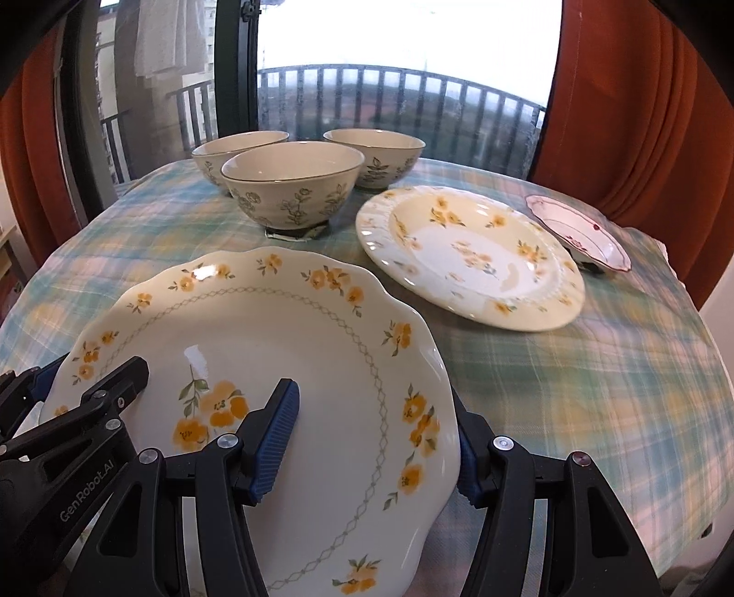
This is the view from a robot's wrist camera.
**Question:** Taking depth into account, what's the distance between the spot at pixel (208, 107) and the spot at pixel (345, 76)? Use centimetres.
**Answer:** About 113.0 centimetres, straight-line.

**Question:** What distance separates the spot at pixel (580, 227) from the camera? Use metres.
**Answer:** It's about 0.324 metres away.

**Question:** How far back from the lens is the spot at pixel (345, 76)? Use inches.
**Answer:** It's about 55.0 inches away.

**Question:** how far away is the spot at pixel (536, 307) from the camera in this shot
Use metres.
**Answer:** Somewhere near 0.160 metres.

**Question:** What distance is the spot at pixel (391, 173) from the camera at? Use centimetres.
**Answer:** Maybe 29.2 centimetres.

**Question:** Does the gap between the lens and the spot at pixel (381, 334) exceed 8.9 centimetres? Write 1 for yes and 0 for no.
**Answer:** 1

